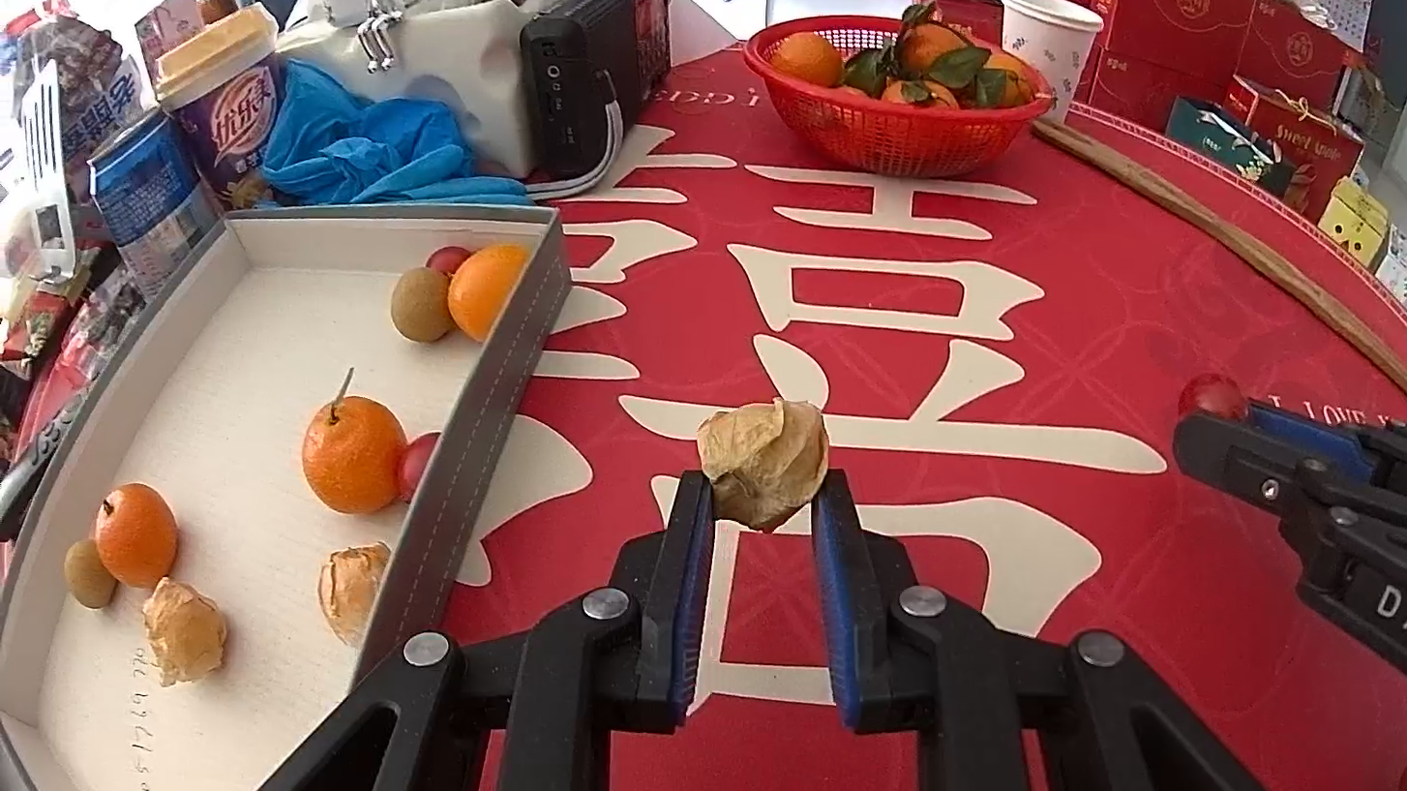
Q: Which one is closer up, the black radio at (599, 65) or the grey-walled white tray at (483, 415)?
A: grey-walled white tray
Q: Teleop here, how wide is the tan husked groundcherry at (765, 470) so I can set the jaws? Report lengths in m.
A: 0.025
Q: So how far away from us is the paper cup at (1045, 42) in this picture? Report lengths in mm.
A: 317
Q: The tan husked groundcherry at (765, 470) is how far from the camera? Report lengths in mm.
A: 115
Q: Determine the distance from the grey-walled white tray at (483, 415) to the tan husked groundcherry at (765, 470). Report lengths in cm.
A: 9.3
